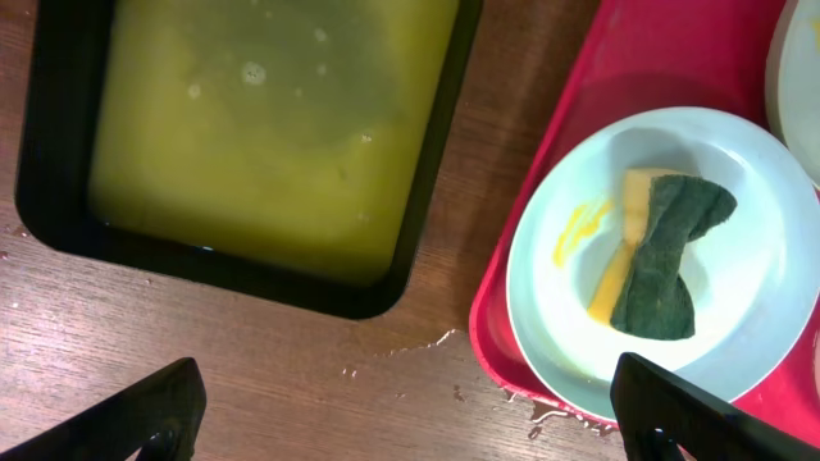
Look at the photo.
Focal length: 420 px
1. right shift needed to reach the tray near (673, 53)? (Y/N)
Y
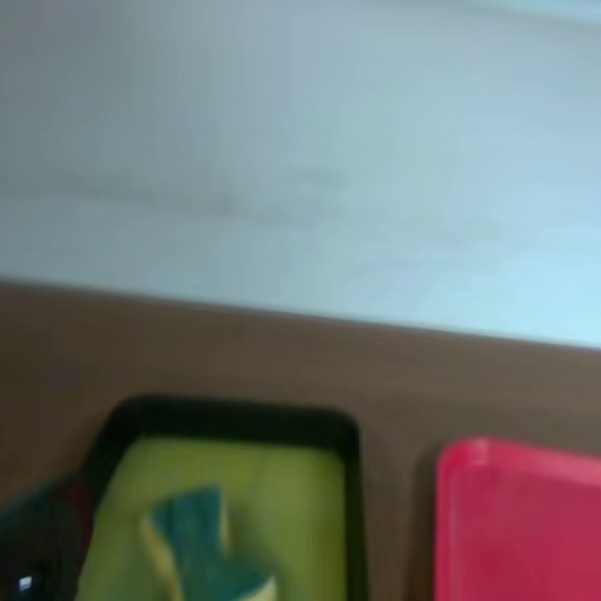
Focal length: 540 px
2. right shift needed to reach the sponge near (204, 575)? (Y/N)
N
